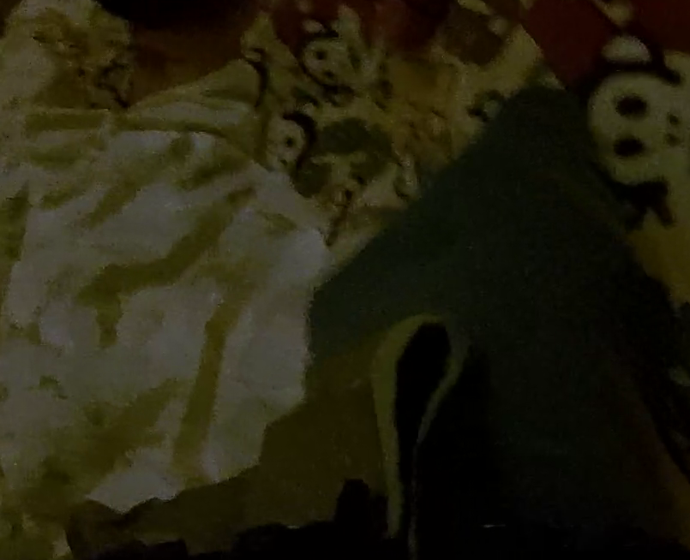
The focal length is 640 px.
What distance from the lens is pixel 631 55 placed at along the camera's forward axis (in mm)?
197

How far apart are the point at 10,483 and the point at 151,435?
0.641ft

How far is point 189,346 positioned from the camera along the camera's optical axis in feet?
1.53

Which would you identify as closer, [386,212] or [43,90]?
[386,212]

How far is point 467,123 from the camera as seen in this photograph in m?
0.29

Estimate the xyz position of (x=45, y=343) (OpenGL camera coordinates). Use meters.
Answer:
(-0.255, -0.048, -0.502)

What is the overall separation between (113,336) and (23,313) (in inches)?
6.55

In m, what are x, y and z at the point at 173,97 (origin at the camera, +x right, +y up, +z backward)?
(-0.150, 0.162, -0.535)

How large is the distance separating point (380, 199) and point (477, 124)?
4.68 inches

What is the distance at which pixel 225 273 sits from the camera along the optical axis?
0.46 metres

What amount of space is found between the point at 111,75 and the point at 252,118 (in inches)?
6.51

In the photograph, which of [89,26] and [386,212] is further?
[89,26]

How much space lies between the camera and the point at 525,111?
0.20m

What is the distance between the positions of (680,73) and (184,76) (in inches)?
17.37

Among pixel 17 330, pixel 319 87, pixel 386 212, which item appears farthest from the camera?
pixel 17 330

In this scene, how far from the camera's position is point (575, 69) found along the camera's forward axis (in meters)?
0.22

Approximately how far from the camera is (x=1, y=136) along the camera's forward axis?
58.5 centimetres

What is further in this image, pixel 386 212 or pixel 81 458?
pixel 81 458

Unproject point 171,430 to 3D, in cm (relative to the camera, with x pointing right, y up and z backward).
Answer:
(-11.9, -9.9, -41.5)

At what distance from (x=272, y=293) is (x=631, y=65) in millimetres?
293

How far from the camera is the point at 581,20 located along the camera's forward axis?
21.4 centimetres

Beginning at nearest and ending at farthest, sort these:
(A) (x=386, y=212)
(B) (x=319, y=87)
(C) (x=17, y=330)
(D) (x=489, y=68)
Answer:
(D) (x=489, y=68) < (A) (x=386, y=212) < (B) (x=319, y=87) < (C) (x=17, y=330)

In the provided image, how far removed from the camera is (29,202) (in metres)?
0.58
